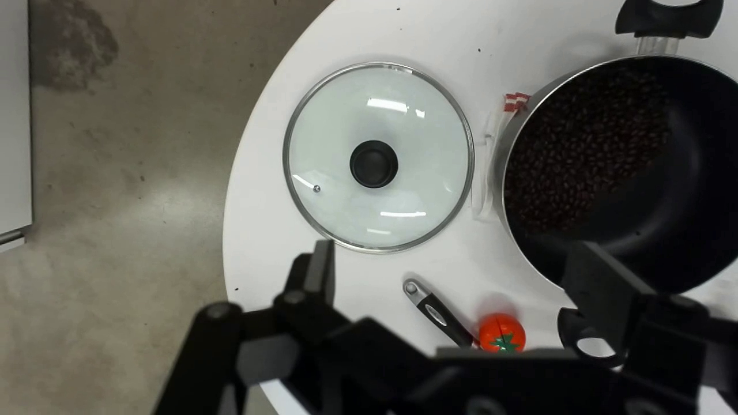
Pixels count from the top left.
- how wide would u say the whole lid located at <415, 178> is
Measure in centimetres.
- About 25.0 cm.
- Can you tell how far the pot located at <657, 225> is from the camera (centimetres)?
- Maybe 48.9 cm.
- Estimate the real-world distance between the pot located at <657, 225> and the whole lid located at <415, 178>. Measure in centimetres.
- About 28.6 cm, straight-line.
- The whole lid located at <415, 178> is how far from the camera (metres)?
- Close to 0.552 m.
